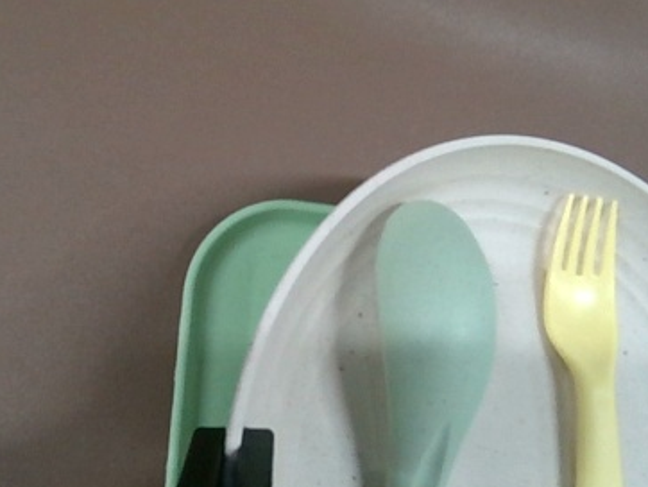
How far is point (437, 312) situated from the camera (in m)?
0.180

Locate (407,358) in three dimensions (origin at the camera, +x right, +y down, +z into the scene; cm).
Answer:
(2.1, 2.9, 17.8)

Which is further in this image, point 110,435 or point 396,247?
point 110,435

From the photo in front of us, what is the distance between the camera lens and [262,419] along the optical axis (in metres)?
0.162

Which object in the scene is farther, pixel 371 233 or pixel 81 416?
pixel 81 416

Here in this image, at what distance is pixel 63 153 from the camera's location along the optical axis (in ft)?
0.730

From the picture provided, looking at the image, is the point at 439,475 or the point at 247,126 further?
the point at 247,126

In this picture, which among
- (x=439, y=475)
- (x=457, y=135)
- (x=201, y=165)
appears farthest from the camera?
(x=457, y=135)

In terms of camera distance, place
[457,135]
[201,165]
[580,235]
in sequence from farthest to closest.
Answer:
[457,135] > [201,165] > [580,235]

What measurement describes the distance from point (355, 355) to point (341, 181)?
90 mm

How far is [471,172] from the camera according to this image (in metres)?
0.188

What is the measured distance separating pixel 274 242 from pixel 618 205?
0.106 m

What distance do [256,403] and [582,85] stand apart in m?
0.205

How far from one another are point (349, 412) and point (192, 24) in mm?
148

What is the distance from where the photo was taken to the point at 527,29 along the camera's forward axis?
28.5 centimetres

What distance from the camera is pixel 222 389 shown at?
0.731 feet

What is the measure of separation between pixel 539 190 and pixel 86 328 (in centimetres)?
14.3

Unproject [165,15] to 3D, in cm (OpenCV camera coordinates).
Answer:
(-5.6, -8.0, 24.0)

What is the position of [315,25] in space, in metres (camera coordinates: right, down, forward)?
(-0.003, -0.081, 0.257)

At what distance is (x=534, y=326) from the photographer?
0.657 feet

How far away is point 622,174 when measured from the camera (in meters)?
0.198

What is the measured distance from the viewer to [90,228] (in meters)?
0.222

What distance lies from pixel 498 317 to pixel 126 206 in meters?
0.122
